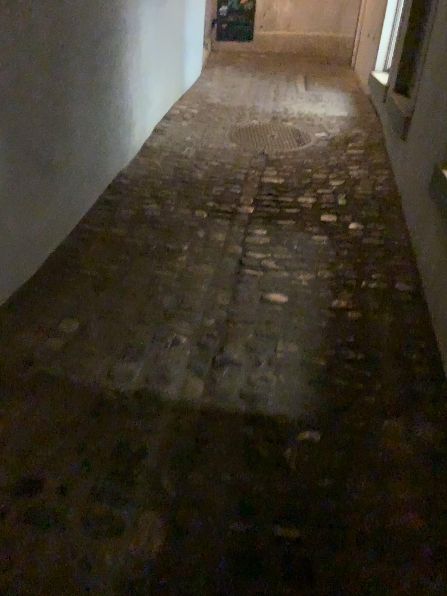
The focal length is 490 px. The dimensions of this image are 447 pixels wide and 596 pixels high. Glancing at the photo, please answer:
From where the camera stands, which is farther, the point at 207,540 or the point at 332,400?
the point at 332,400

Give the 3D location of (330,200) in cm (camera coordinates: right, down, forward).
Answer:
(65, -55, 296)

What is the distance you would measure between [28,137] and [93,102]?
769 mm

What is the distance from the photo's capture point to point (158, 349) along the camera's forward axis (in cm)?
178

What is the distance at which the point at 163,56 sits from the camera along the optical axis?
420cm

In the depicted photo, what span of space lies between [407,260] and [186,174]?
1555 millimetres

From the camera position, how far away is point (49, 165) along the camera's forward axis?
214 centimetres

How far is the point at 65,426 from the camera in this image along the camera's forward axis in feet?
4.80

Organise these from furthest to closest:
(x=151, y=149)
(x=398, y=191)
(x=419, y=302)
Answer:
(x=151, y=149)
(x=398, y=191)
(x=419, y=302)

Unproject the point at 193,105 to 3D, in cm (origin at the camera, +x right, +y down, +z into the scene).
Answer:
(-29, -184, 486)

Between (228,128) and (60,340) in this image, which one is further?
(228,128)

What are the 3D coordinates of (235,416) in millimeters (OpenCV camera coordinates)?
(39, 391, 1536)

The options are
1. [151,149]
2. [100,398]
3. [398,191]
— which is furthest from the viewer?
[151,149]

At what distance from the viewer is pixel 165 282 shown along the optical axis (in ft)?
7.03

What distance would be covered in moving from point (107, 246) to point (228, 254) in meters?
0.58

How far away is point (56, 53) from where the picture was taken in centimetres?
214

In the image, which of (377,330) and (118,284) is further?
(118,284)

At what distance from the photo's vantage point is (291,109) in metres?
4.91

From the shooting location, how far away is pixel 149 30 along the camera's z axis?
3.71 m

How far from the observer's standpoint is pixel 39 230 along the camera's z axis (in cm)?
211

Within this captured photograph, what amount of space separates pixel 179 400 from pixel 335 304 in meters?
0.81

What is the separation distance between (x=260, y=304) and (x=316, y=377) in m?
0.45

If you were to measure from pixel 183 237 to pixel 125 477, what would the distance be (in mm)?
1393
